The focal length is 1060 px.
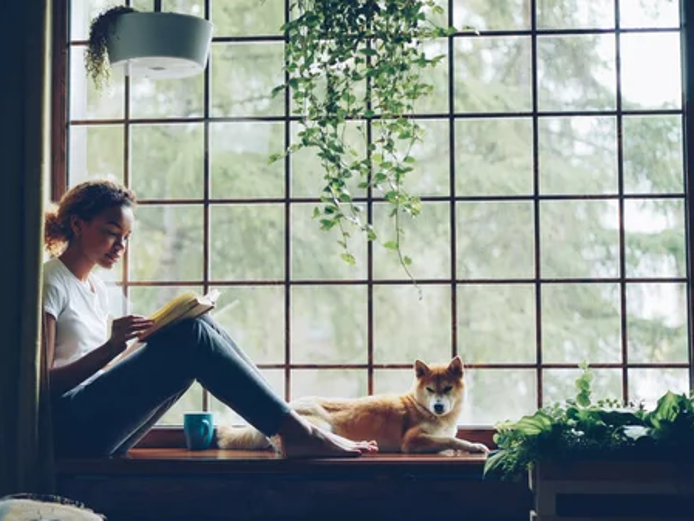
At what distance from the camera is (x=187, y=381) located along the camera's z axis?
2.77 metres

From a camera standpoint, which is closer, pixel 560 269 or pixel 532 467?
pixel 532 467

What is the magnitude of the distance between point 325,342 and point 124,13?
1.13m

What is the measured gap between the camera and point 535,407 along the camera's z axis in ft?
10.3

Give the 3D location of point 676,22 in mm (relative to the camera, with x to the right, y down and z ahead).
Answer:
(980, -709, 3197)

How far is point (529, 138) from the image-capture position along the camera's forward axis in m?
3.20

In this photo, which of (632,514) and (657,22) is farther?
(657,22)

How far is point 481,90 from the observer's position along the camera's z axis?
3206 millimetres

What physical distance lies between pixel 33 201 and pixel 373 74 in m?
0.99

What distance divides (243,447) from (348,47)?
3.83ft

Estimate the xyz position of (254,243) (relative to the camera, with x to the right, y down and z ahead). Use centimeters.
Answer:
(-28, -5, 321)

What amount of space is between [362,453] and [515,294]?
708 millimetres

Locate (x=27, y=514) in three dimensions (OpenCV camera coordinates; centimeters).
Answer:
(-67, 53, 221)

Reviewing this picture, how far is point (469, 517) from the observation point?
2.75 metres

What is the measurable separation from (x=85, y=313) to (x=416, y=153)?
1.08 m

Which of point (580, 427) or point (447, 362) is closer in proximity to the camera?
point (580, 427)

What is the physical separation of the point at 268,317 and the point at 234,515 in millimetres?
664

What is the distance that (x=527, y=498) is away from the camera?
108 inches

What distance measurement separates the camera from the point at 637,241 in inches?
124

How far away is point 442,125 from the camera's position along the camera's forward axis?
3.20 meters

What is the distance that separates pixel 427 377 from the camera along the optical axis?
9.59ft
